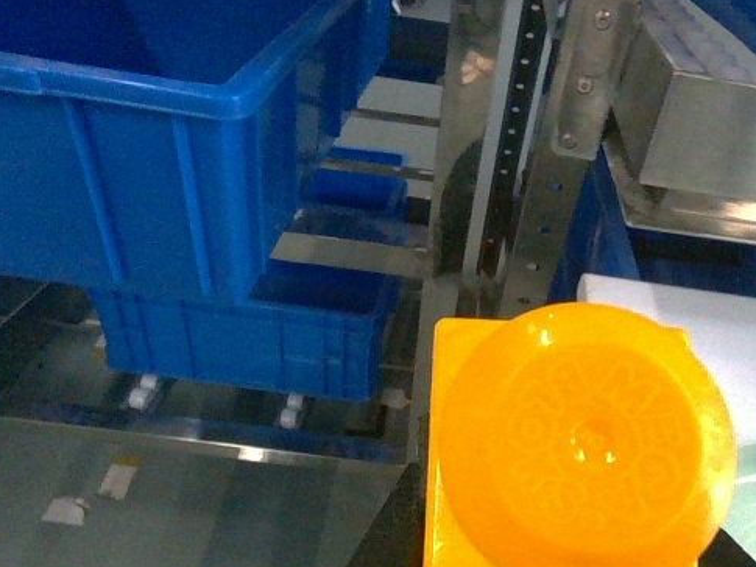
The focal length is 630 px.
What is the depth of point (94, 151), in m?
0.40
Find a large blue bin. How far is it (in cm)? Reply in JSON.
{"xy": [155, 103], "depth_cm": 37.0}
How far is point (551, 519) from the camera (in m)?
0.07
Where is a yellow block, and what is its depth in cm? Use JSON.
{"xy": [580, 469], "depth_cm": 6.5}
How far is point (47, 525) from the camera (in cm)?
102.8
